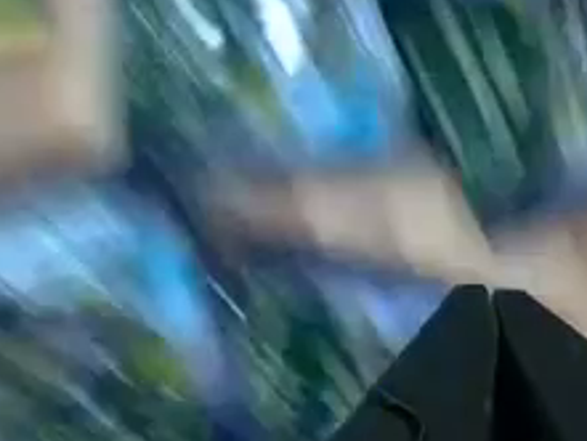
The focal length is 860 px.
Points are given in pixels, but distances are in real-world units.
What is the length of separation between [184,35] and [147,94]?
0.014 m

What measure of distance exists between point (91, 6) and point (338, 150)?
0.058m

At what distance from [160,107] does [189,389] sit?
0.056m

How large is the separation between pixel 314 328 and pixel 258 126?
43 mm

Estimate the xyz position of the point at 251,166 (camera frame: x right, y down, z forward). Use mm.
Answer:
(-8, -11, 180)

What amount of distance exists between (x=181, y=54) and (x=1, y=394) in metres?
0.074

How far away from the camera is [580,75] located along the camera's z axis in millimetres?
179

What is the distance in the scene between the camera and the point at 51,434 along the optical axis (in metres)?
0.174

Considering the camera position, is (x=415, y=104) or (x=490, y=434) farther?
(x=415, y=104)

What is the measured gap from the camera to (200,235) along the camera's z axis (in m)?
0.179

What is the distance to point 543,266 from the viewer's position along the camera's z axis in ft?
0.594

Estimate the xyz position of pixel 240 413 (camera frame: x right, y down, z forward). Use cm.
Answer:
(-1.0, 3.8, 17.6)

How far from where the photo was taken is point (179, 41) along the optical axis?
179mm

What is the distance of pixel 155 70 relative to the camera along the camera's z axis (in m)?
0.179

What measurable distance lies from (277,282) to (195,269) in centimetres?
1.7

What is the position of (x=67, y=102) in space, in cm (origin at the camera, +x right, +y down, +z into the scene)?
(-4.5, -2.4, 18.1)

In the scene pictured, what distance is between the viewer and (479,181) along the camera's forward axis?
0.177m

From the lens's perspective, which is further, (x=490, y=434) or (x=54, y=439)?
(x=54, y=439)

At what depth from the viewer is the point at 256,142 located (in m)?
0.178

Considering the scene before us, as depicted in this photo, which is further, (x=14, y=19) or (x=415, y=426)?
(x=14, y=19)

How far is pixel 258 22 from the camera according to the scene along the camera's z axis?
0.588 ft
